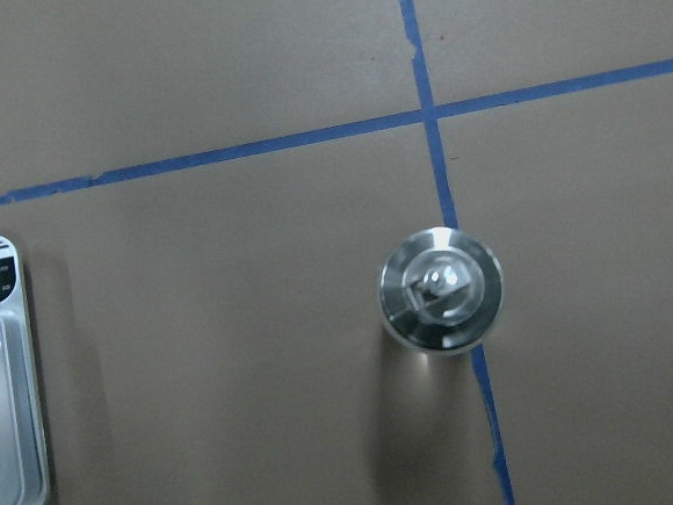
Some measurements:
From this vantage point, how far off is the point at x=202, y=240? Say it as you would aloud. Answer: forty-two centimetres
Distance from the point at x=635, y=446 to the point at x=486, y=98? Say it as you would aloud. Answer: twenty-seven centimetres
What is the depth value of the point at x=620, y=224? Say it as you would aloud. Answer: thirty-nine centimetres
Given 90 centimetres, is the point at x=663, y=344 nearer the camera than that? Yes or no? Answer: yes
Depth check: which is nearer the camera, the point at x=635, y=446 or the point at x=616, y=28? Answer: the point at x=635, y=446
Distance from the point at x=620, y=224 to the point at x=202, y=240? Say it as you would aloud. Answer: thirty-one centimetres
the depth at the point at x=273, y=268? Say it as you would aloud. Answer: forty-one centimetres
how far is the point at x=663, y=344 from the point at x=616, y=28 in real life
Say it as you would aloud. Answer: twenty-four centimetres
